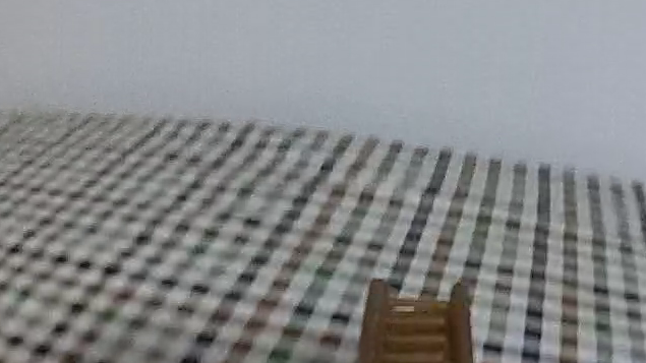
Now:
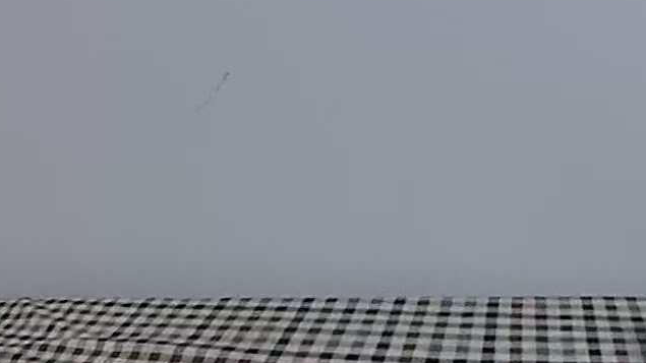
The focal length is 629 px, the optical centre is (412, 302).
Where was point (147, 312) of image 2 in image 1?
[452, 164]
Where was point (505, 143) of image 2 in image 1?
out of view
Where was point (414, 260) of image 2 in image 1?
out of view
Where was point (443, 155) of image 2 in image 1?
out of view
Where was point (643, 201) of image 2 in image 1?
out of view
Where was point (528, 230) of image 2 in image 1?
out of view
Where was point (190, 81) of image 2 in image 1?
out of view
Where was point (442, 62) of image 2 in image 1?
out of view
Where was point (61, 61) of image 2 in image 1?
out of view
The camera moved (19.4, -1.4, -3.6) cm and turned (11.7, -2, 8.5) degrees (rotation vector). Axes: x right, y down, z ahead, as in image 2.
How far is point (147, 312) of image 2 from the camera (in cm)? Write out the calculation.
Match in image 1: (452, 164)
Lens distortion: too large to triangulate
Estimated depth ≈ 36.9 cm
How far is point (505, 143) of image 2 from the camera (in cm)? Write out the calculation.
Match in image 1: out of view, so can't triangulate
Estimated depth ≈ 33.2 cm
